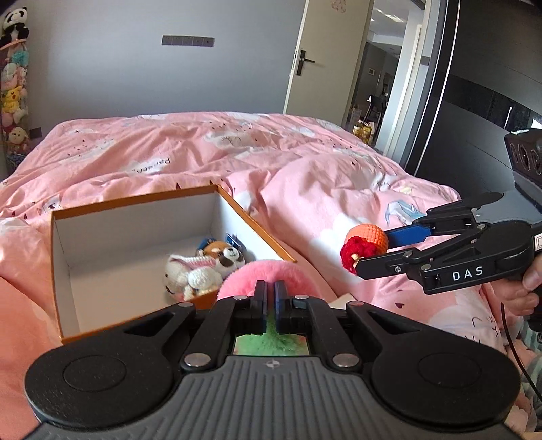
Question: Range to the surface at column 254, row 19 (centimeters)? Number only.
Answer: 163

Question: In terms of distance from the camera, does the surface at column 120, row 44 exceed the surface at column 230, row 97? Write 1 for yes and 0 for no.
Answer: 0

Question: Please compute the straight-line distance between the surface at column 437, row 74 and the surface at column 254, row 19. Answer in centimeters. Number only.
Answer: 160

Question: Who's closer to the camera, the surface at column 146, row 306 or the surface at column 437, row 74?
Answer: surface at column 146, row 306

